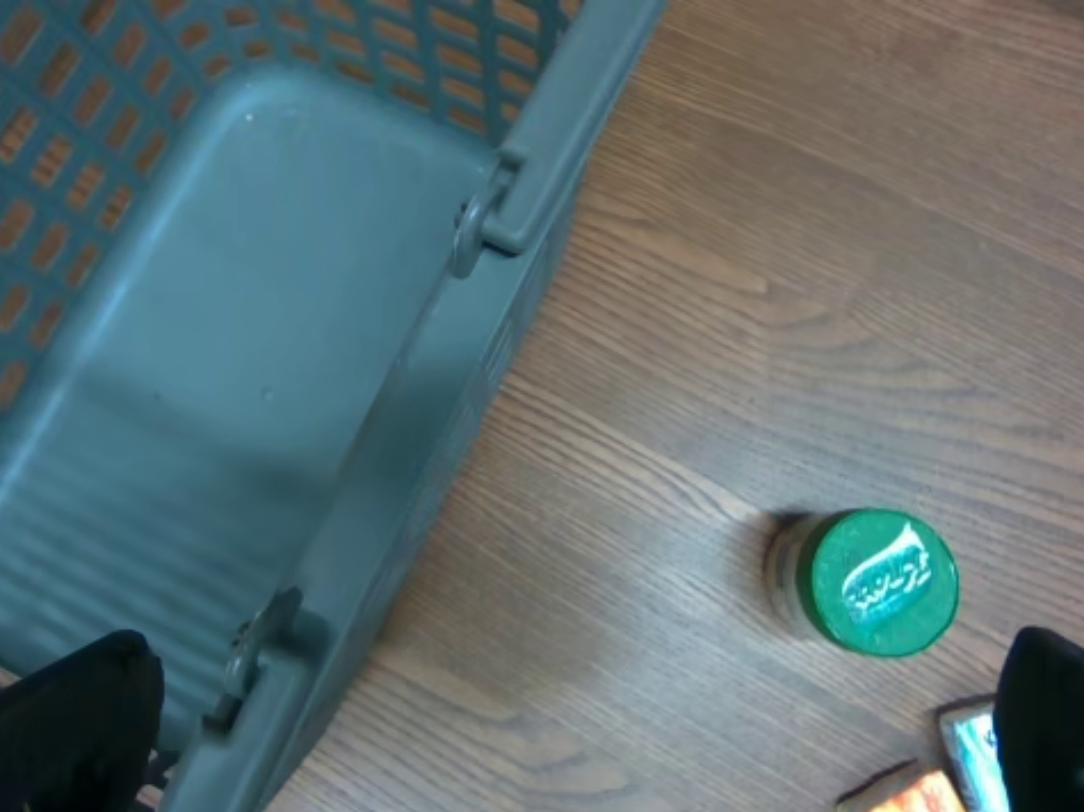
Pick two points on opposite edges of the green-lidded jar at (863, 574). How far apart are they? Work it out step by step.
Actual span ≈ 6.2 cm
Endpoints: (863, 509), (863, 653)
Span in the image = 653 − 509 = 144 px
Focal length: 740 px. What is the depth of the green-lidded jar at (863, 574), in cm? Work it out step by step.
Depth = focal length × actual span ÷ span in the image = 740 × 6.2 ÷ 144 = 31.9 cm
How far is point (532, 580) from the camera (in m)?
0.41
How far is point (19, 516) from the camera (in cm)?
40.9
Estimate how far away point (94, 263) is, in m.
0.42
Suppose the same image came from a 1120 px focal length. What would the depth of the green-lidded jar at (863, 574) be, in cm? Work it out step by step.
Depth = focal length × actual span ÷ span in the image = 1120 × 6.2 ÷ 144 = 48.2 cm
